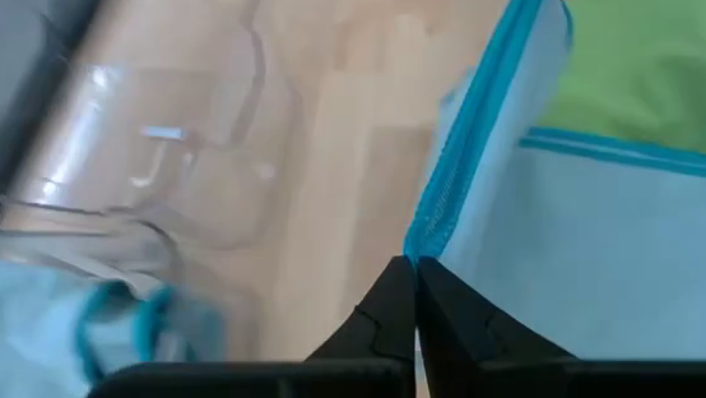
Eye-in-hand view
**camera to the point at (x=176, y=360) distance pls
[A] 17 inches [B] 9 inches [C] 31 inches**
[B] 9 inches

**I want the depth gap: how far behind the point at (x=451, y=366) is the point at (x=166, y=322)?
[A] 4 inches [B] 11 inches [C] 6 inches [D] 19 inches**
[C] 6 inches

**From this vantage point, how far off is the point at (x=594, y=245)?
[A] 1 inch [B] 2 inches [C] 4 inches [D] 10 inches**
[D] 10 inches

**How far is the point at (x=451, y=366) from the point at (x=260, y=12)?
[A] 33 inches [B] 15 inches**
[B] 15 inches

